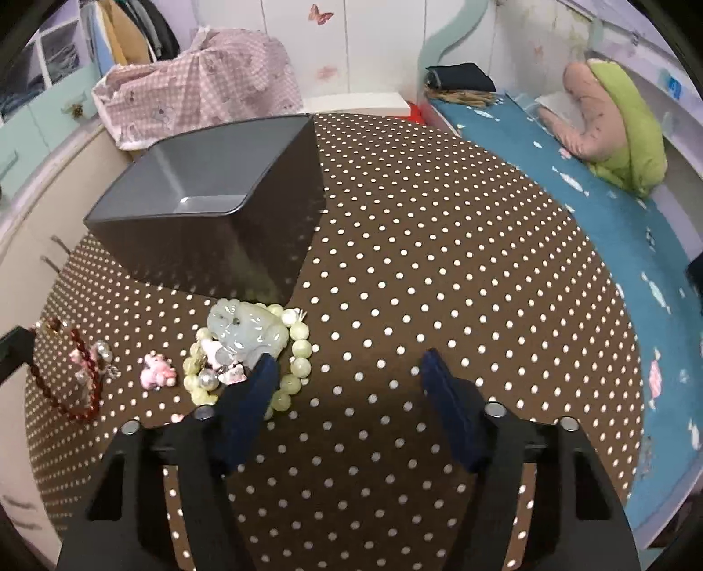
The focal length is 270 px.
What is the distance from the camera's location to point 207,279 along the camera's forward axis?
0.14 m

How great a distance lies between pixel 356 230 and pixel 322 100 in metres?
1.39

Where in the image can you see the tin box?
[211,211]

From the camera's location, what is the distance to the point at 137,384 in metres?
0.12

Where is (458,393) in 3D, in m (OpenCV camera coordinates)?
(0.038, 0.034, 0.081)

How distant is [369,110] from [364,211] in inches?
47.00

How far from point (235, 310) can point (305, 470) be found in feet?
0.29

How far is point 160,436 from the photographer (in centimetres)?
6.1

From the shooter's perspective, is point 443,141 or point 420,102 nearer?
point 443,141

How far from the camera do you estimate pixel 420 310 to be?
0.14 metres

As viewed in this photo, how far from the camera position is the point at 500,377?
0.12 meters

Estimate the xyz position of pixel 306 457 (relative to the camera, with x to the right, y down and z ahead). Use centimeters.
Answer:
(-1.8, 7.5, 10.6)

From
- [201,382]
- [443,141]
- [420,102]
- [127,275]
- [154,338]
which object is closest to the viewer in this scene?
[201,382]

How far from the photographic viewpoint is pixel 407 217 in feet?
0.58

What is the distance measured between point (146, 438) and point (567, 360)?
7.78 inches

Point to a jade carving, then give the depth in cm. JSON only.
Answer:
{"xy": [244, 330], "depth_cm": 13.1}

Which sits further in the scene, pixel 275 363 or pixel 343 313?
pixel 343 313

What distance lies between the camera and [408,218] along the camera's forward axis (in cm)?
17.8

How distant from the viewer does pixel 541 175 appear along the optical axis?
68.2 cm

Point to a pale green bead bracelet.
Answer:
[295,369]
